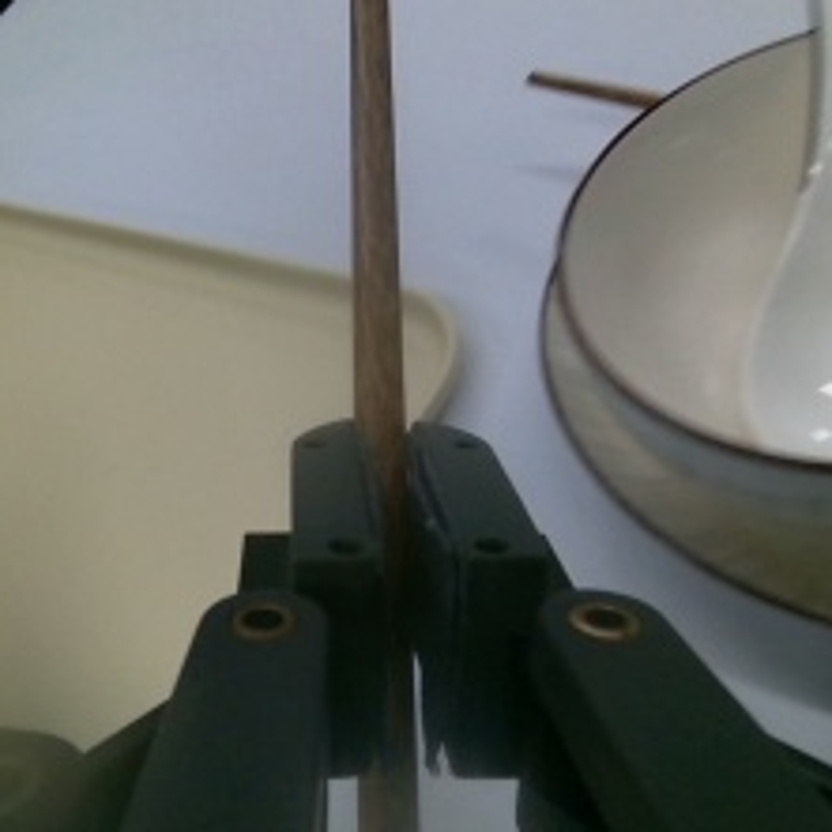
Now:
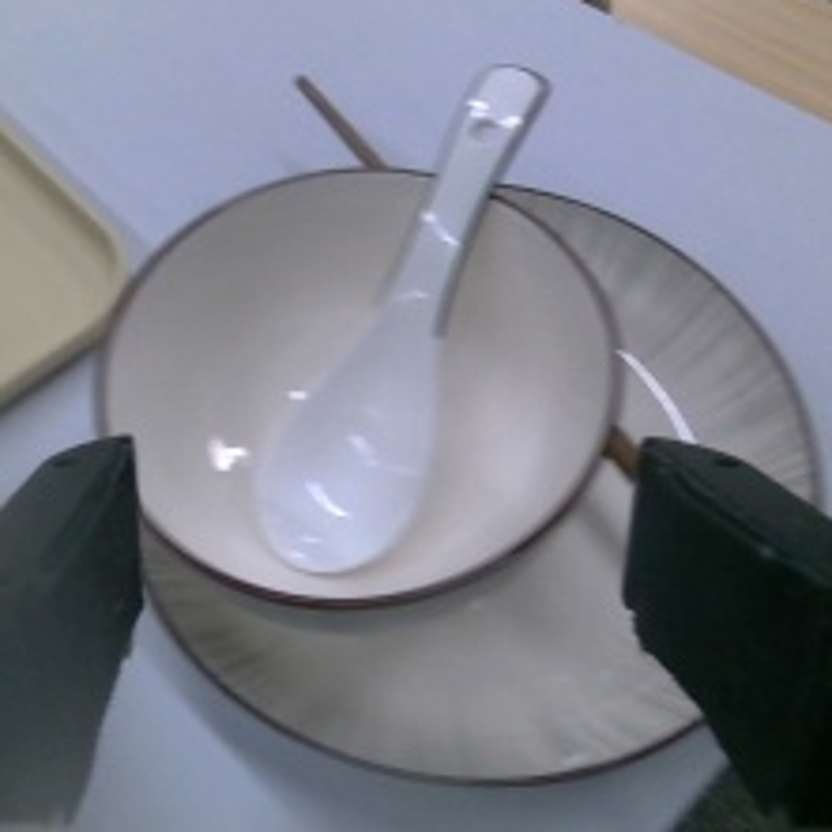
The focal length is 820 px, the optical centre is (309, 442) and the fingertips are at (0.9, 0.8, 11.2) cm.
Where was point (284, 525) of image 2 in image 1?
out of view
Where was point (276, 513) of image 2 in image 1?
[816, 429]
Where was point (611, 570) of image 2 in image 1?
out of view
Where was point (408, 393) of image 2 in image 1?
out of view
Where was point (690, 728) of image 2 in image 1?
out of view
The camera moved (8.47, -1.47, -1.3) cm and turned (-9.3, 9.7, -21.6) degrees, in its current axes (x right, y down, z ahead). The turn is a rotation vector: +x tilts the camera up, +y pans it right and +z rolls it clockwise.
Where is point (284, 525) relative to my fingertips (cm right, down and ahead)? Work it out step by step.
Same point in image 1: out of view, so can't triangulate
Estimated depth: about 20.7 cm
Right of the camera = (x - centre x) * depth / focal length = (284 - 309) * 20.7 / 820 = -0.6 cm
Down from the camera = (y - centre y) * depth / focal length = (525 - 442) * 20.7 / 820 = 2.1 cm
Offset = (right, down, depth) - fingertips = (-0.6, 2.1, 20.7) - (0.9, 0.8, 11.2) = (-1.5, 1.3, 9.5) cm
Between the fingers? no
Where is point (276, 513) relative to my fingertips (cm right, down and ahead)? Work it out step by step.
Same point in image 1: (816, 429)
Lens distortion: small
Without the rotation = (816, 429) rotated by (9.3, -9.7, 21.6) degrees = (639, 453)
Parallax in x = 639 - 276 = 363 px
Pixels from centre = 639 - 309 = 330 px
Depth = (focal length * move right - pixels from centre * move ahead) / parallax = (820 * 8.47 - 330 * (-1.3)) / 363 = (6945.4 - (-429)) / 363 = 7374.4 / 363 = 20.3 cm
Right of the camera = (x - centre x) * depth / focal length = (276 - 309) * 20.3 / 820 = -0.8 cm
Down from the camera = (y - centre y) * depth / focal length = (513 - 442) * 20.3 / 820 = 1.8 cm
Offset = (right, down, depth) - fingertips = (-0.8, 1.8, 20.3) - (0.9, 0.8, 11.2) = (-1.7, 1.0, 9.1) cm
Between the fingers? no
